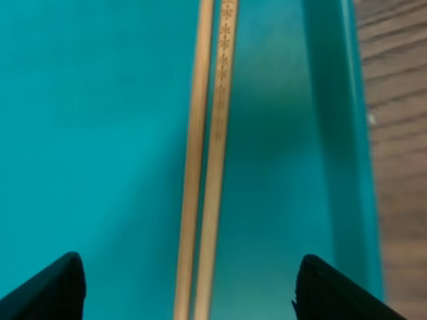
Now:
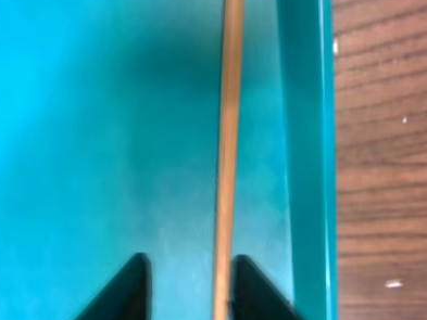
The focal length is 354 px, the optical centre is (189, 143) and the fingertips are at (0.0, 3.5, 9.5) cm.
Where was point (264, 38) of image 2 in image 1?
[302, 113]
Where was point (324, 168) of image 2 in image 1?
[366, 239]
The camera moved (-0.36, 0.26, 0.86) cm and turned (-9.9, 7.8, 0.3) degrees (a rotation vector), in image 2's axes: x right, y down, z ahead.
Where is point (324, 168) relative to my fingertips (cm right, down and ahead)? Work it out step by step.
Match in image 1: (366, 239)
Lens distortion: small, but the shift is too small to rely on once the turn is undone
Estimated depth ≈ 13.8 cm
Right of the camera = (x − centre x) × depth ÷ focal length = (324 − 189) × 13.8 ÷ 354 = 5.3 cm
Down from the camera = (y − centre y) × depth ÷ focal length = (168 − 143) × 13.8 ÷ 354 = 1.0 cm
From the fingertips = (right, down, depth) − fingertips = (5.3, 1.0, 13.8) − (0.0, 3.5, 9.5) = (5.3, -2.5, 4.3) cm
Would closing now pinch that exact spot? no
